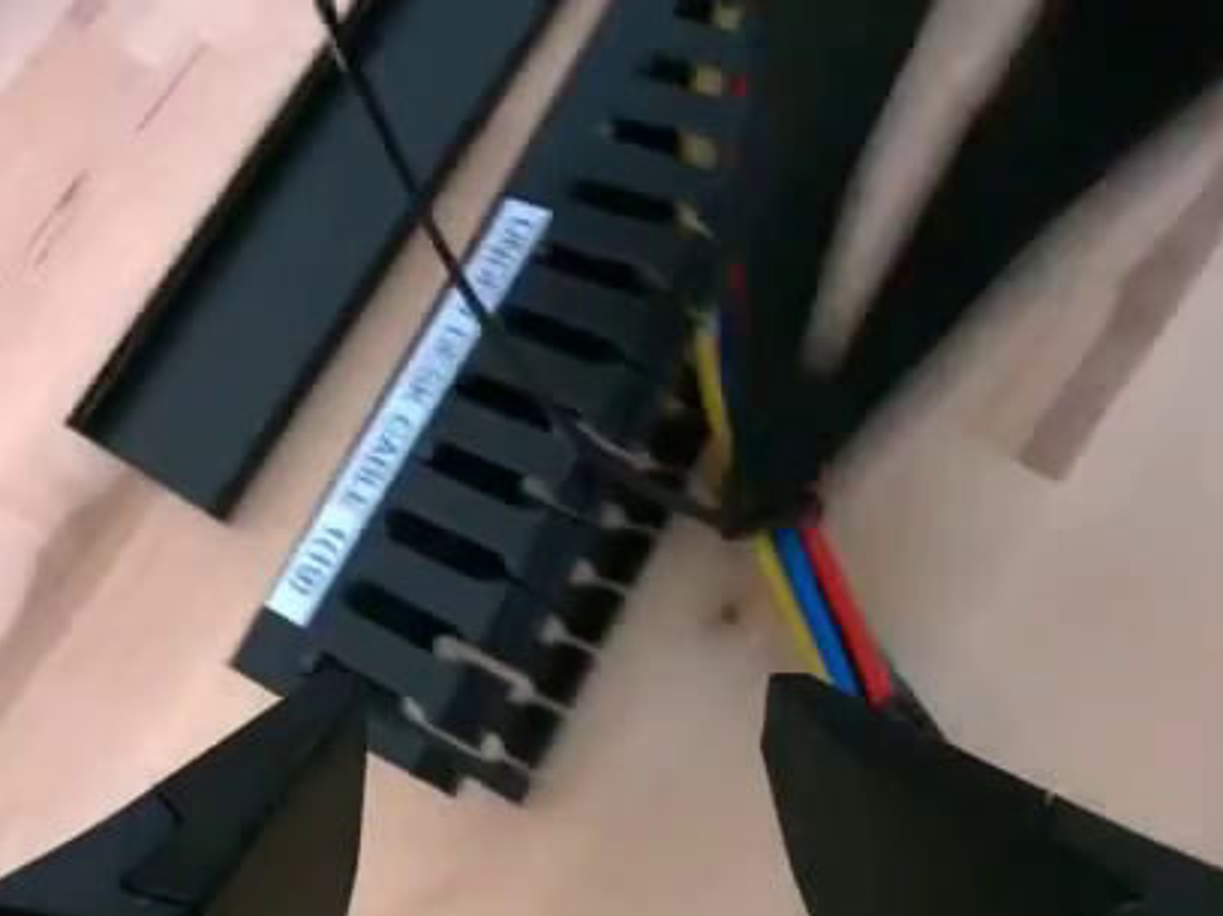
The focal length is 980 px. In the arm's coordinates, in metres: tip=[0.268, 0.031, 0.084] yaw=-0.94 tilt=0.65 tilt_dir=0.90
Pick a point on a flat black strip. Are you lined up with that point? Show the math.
Flat black strip: pixel (286, 301)
Where the gripper would land if lowered vertically: (636, 769)
Error right in the picture ~ -0.086 m
Error up in the picture ~ 0.120 m
Picture right, in the arm's axes = (cos(yaw), sin(yaw)) = (cos(-0.94), sin(-0.94)) = (0.590, -0.808)
Picture up, in the arm's axes = (-sin(yaw), cos(yaw)) = (0.808, 0.590)
Move = error right * picture right + error up * picture up = -0.086 * (0.590, -0.808) + 0.120 * (0.808, 0.590) = (0.046, 0.140) m
Goal = tip + move = (0.268, 0.031) + (0.046, 0.140) = (0.314, 0.171) m
Length of the move = sqrt(0.046**2 + 0.140**2) = 0.147 m
Lined up (within 0.02 m)? 0.147 >= 0.02, so no
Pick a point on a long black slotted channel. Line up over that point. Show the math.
Long black slotted channel: pixel (515, 451)
Where the gripper would land if lowered vertically: (636, 769)
Error right in the picture ~ -0.017 m
Error up in the picture ~ 0.055 m
Picture right, in the arm's axes = (cos(yaw), sin(yaw)) = (cos(-0.94), sin(-0.94)) = (0.590, -0.808)
Picture up, in the arm's axes = (-sin(yaw), cos(yaw)) = (0.808, 0.590)
Move = error right * picture right + error up * picture up = -0.017 * (0.590, -0.808) + 0.055 * (0.808, 0.590) = (0.034, 0.046) m
Goal = tip + move = (0.268, 0.031) + (0.034, 0.046) = (0.302, 0.077) m
Length of the move = sqrt(0.034**2 + 0.046**2) = 0.057 m
Lined up before the move (within 0.02 m)? 0.057 >= 0.02, so no
